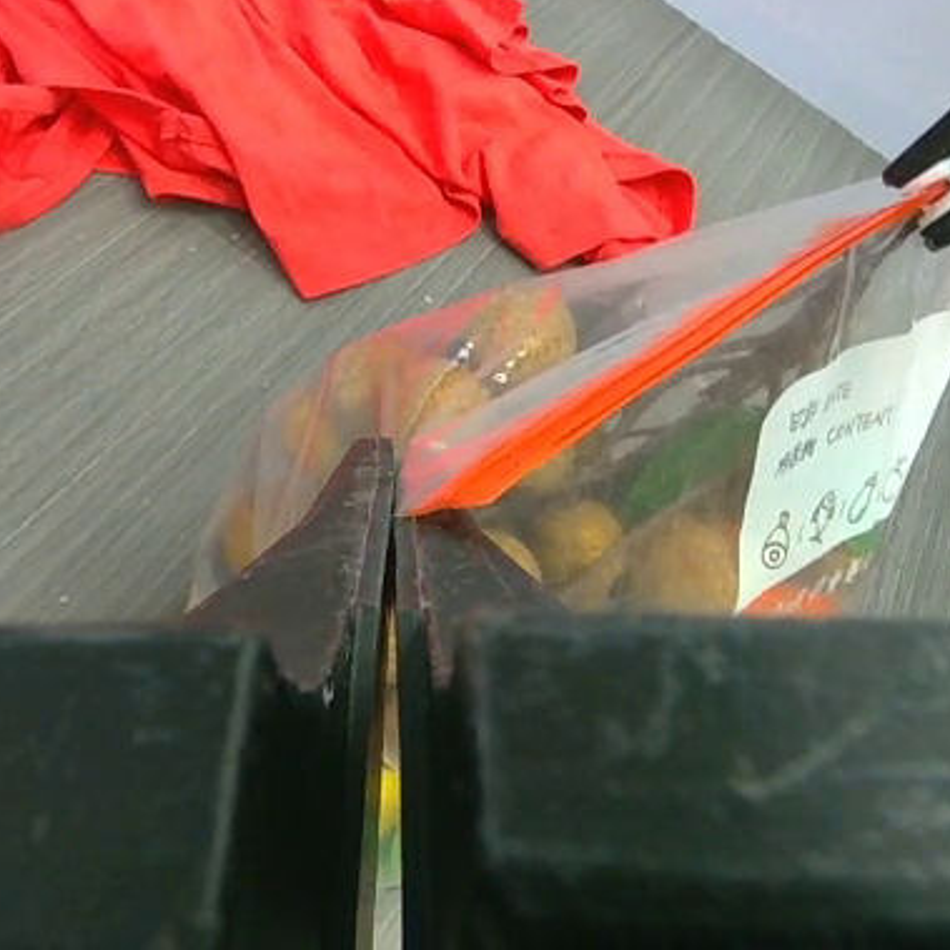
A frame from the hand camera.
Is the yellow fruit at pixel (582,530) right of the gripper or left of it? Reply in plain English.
It's right for the yellow fruit at pixel (582,530).
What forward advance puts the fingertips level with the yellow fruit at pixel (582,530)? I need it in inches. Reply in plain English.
About 0.7 inches, forward only.
